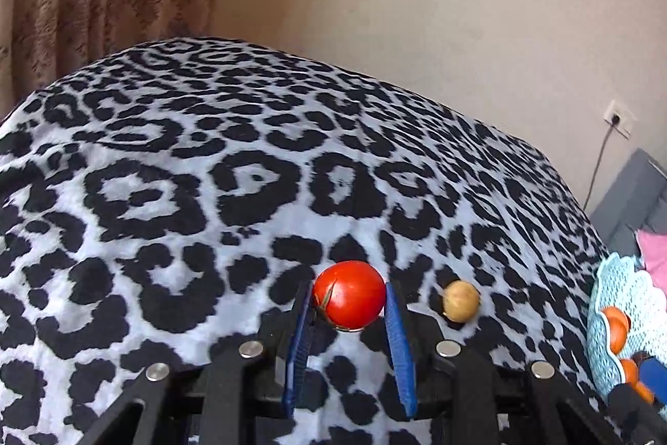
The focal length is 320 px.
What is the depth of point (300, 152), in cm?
26.6
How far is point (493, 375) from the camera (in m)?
0.067
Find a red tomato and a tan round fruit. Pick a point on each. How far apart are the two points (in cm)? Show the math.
Red tomato: at (357, 299), depth ≈ 10.9 cm
Tan round fruit: at (461, 299), depth ≈ 19.1 cm
Gap in the image plane ≈ 7.6 cm
Depth gap = 19.1 - 10.9 = 8.2 cm
Distance = sqrt(gap in the image plane^2 + depth gap^2) = sqrt(7.6^2 + 8.2^2) = 11.2 cm
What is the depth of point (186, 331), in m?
0.137
